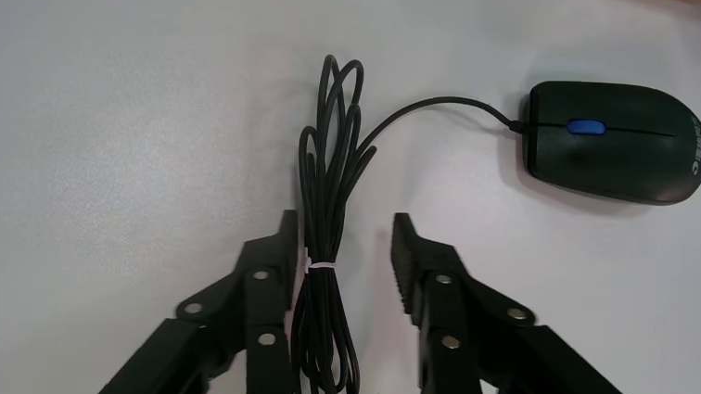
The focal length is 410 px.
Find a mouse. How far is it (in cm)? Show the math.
Location: (615, 139)
Edge pixels: (607, 197), (626, 84)
Size in the image = sqrt((626 - 607)^2 + (197 - 84)^2) = 115 px
Actual size: about 5.9 cm
Distance from the camera = focal length * actual size / size in the image = 410 * 5.9 / 115 = 21.0 cm
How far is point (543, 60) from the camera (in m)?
0.24
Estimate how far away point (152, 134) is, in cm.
18.8
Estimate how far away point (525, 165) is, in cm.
22.6
